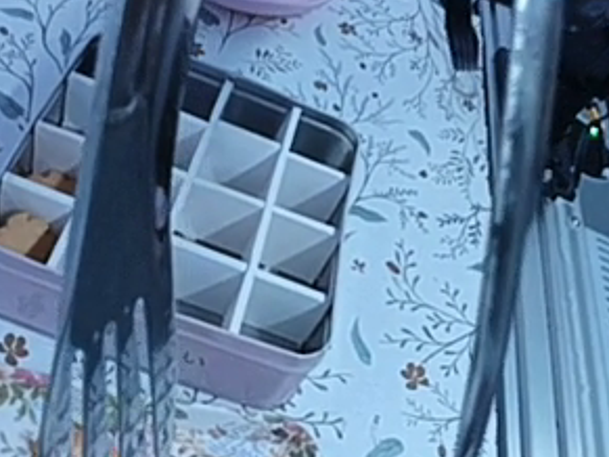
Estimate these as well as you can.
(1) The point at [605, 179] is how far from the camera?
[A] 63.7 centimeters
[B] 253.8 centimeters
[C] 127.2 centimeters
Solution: A
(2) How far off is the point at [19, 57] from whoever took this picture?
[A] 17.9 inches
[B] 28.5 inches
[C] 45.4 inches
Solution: A
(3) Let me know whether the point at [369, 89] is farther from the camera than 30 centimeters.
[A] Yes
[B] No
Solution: A
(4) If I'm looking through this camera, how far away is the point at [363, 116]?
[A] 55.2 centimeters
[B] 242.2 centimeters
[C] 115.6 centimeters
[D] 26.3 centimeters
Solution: A
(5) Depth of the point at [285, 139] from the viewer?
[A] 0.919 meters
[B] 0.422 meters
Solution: B
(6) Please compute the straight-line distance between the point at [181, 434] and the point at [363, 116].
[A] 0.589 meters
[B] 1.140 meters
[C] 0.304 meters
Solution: C
